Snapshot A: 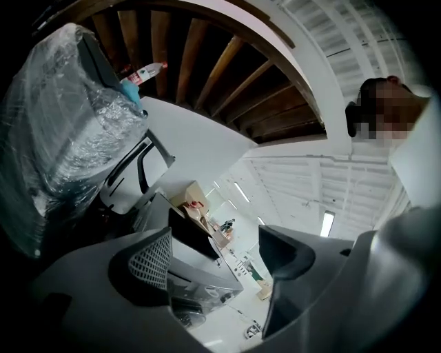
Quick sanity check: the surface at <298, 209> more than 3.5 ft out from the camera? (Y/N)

Y

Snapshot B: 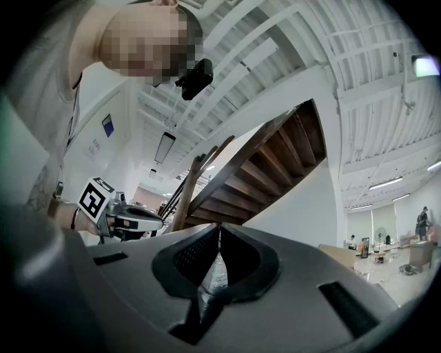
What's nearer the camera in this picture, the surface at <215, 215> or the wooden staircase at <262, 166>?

the wooden staircase at <262, 166>

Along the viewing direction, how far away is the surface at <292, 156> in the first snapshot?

4.4 ft

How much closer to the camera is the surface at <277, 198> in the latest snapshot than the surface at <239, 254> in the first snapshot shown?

10.6 ft

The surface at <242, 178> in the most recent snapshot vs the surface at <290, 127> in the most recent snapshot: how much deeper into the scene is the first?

1.3 ft

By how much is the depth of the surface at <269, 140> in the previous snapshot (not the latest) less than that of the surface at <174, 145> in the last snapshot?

1.4 ft

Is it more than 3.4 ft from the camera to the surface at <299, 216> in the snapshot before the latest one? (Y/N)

Y

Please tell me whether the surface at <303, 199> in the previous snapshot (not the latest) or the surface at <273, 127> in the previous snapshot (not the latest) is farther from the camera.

the surface at <303, 199> in the previous snapshot (not the latest)

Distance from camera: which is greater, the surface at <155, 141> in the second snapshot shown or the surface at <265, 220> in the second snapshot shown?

the surface at <155, 141> in the second snapshot shown

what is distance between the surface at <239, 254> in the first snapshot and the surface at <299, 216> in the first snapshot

14.2 ft

